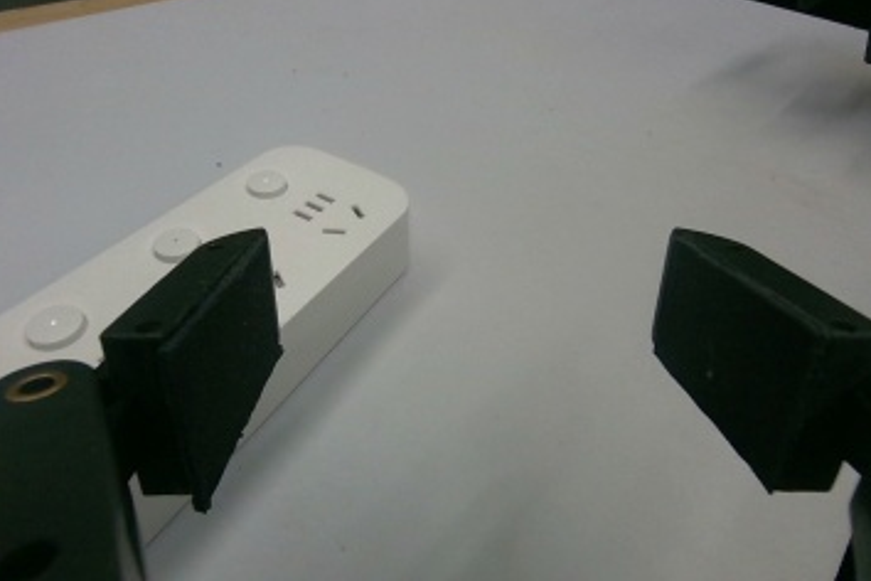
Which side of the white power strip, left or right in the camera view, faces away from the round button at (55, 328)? right
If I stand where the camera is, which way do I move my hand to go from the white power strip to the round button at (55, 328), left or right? left
